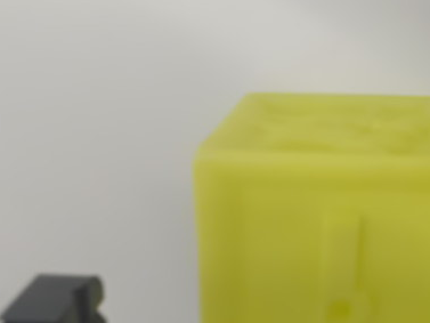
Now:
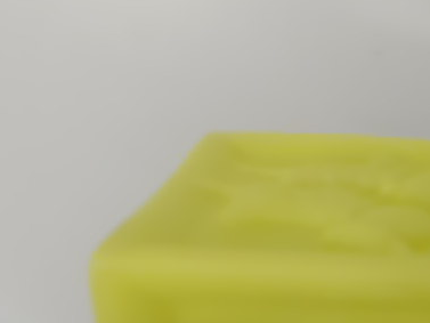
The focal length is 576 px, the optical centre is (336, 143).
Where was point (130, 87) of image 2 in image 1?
out of view
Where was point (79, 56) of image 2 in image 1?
out of view
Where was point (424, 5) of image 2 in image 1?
out of view
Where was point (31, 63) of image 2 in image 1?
out of view
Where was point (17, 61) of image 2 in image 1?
out of view
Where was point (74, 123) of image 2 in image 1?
out of view
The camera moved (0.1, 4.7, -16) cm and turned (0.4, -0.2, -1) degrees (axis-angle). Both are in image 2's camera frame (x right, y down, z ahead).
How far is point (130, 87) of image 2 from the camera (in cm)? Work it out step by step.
In image 1: out of view, so can't triangulate
Depth by eye ~ 32.3 cm
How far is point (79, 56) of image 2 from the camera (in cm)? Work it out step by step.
In image 1: out of view, so can't triangulate
Depth by eye ~ 31.9 cm
